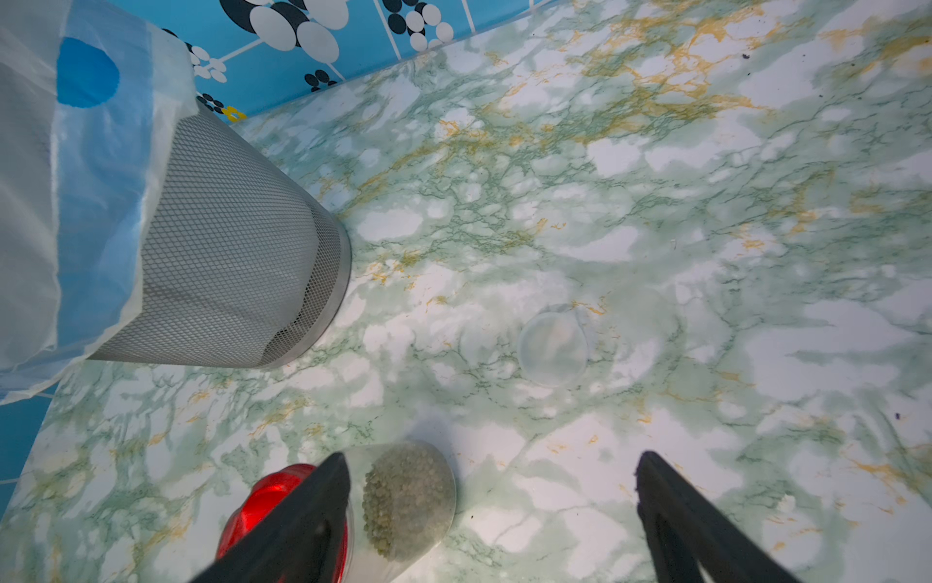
Input: Which way must you shift to be aligned with the red lid: left or right? Use a full sentence.
Output: Horizontally, the red lid is offset from the gripper to the left.
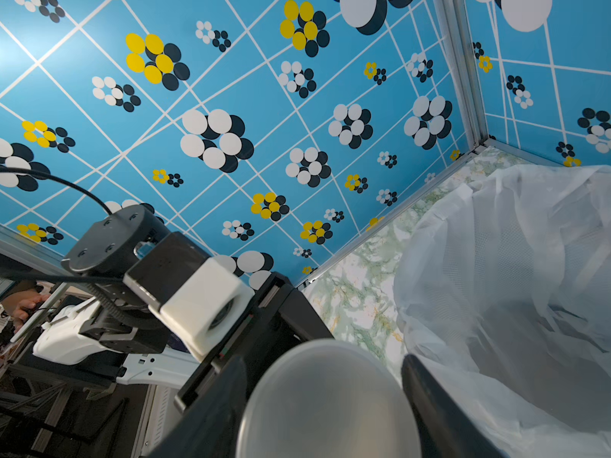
Input: Which way must you shift to be aligned with the white plastic bag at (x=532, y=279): left or right? Use a full sentence.
Output: Horizontally, the white plastic bag is offset from the gripper to the right.
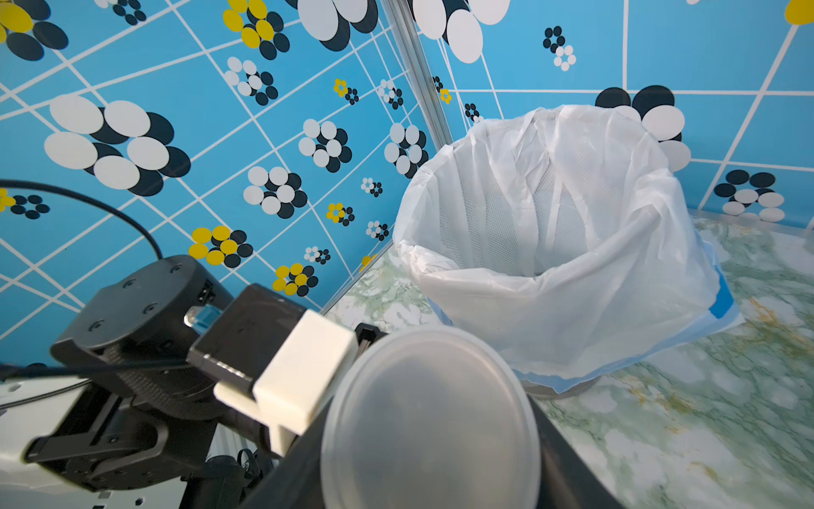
Input: Which way must you shift to be aligned with the bag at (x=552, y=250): left or right? Use a full sentence.
Output: Horizontally, the bag is offset from the gripper to the right.
